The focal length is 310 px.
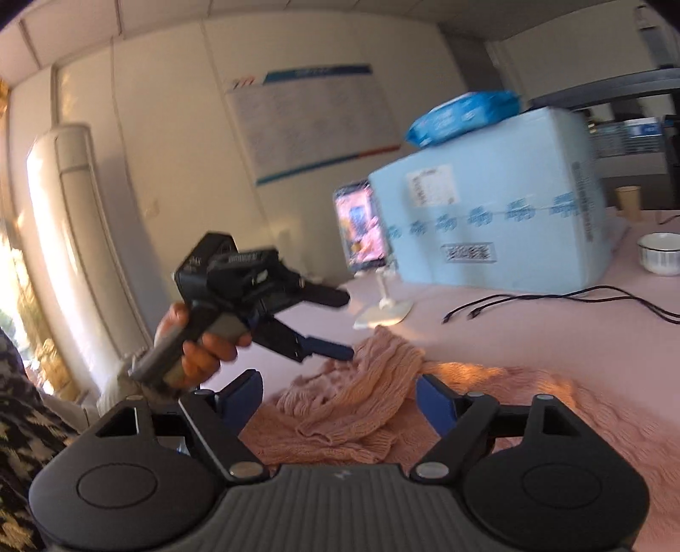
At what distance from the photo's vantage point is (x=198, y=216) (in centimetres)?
162.7

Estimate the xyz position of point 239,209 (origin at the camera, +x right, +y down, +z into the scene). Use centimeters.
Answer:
(-58.1, -53.3, 172.9)

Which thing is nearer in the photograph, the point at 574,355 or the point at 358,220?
the point at 574,355

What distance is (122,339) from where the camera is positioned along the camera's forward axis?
1098 mm

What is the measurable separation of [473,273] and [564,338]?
10.09 inches

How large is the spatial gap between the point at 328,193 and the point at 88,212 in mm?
1415

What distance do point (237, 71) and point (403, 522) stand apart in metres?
2.205

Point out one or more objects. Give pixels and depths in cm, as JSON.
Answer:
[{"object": "table", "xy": [531, 323], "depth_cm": 37.5}, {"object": "pink knit sweater", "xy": [361, 408], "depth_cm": 31.1}]

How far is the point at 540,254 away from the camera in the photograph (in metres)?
0.405

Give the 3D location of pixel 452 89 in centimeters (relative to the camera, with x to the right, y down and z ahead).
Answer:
(104.3, -196.9, 234.3)

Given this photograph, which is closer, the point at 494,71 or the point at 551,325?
the point at 551,325

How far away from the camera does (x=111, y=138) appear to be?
4.216 feet

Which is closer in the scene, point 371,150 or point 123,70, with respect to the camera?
point 123,70

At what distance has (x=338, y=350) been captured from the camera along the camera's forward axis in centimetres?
32.6

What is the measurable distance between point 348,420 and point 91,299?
123.9 centimetres

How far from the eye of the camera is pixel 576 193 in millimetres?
319

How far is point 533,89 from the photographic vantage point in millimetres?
2651

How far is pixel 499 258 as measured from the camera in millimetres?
483
